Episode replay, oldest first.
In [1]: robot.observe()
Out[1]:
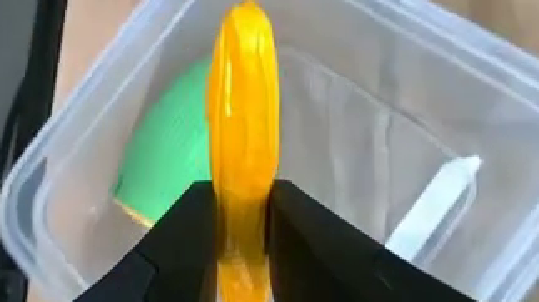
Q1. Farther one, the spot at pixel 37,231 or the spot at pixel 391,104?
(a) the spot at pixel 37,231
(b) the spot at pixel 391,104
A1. b

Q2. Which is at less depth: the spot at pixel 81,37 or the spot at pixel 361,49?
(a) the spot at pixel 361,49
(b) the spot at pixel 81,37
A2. a

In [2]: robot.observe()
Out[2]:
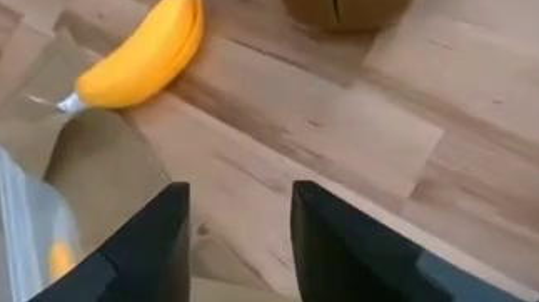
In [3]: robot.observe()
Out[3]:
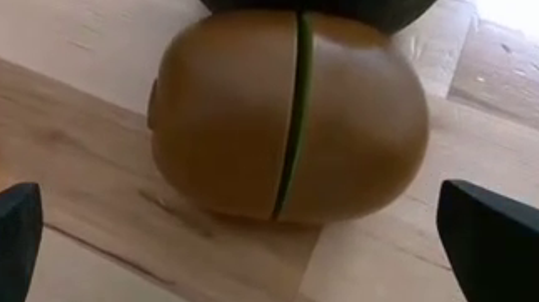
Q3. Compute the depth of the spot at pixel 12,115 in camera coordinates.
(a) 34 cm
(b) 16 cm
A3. b

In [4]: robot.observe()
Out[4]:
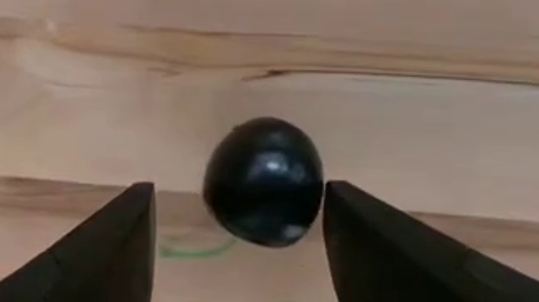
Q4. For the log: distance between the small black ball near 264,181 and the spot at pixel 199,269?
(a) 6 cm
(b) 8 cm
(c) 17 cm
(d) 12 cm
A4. a

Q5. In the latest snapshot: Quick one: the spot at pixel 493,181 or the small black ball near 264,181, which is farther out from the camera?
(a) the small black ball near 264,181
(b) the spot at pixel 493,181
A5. b

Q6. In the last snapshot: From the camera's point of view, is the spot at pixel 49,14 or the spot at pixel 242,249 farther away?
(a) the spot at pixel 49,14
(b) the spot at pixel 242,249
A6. b

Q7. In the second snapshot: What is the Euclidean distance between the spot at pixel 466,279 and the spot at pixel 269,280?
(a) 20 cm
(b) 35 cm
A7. a

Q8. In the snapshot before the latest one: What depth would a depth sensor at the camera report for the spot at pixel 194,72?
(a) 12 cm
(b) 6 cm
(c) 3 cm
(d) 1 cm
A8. a

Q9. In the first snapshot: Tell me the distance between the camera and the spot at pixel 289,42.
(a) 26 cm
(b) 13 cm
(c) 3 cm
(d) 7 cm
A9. a

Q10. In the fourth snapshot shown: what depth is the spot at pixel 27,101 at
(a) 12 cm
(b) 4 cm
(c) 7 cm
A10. a

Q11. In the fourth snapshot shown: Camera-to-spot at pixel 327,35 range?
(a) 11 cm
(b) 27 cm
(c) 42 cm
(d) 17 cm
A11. a

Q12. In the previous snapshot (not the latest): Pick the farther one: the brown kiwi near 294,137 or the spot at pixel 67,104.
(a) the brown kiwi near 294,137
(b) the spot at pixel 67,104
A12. b

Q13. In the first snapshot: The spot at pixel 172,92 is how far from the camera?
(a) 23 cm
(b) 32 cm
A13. a

